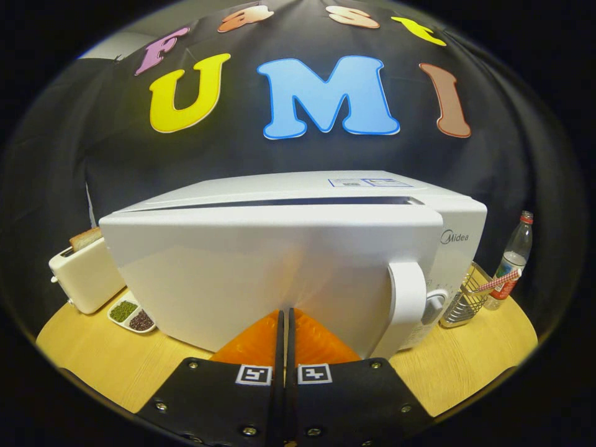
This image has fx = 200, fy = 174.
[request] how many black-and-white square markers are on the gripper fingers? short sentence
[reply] There are two square markers on the gripper.
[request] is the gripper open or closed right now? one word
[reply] Closed
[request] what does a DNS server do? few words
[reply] Translates domain names into IP addresses
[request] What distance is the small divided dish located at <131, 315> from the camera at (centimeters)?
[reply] That's 26.1 centimetres.
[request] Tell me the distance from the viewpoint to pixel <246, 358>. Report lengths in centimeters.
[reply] 7.6 centimetres.
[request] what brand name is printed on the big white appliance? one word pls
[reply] Midea
